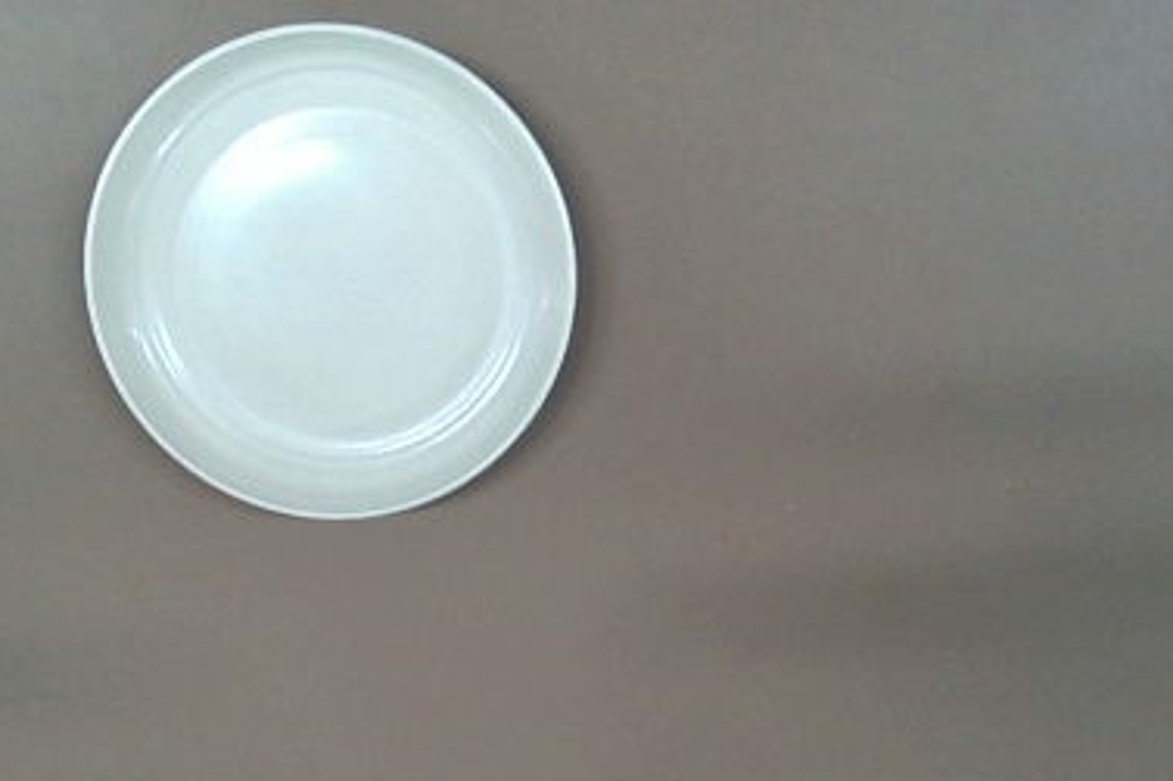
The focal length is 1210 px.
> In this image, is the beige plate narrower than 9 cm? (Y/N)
N
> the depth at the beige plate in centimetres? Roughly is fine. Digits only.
50
